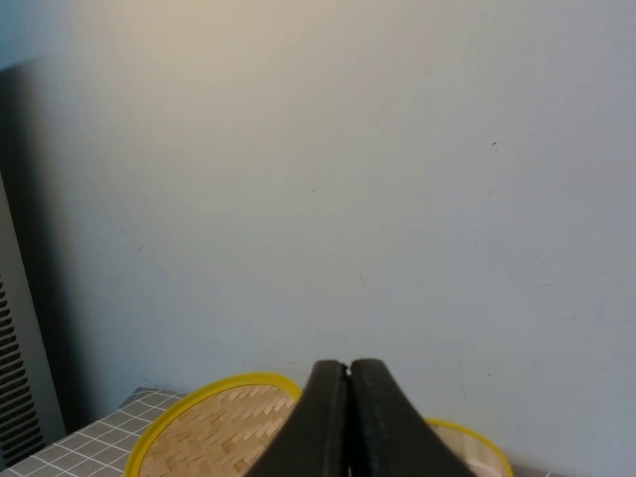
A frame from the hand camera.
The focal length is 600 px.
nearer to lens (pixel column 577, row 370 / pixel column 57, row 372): Pixel column 577, row 370
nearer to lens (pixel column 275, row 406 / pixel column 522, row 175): Pixel column 522, row 175
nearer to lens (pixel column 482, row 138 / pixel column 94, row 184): Pixel column 482, row 138
